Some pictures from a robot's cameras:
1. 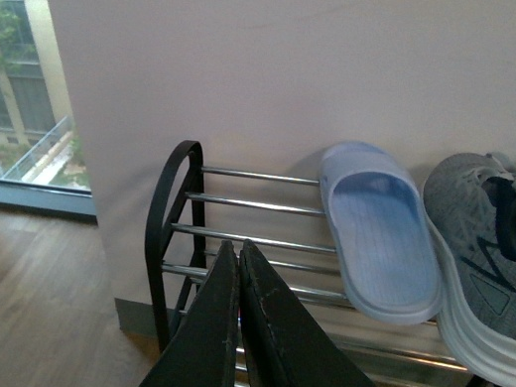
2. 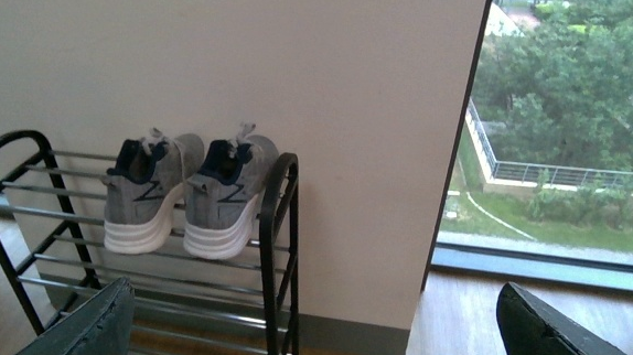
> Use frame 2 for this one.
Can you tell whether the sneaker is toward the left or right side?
Left.
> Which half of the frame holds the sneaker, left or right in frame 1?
Right.
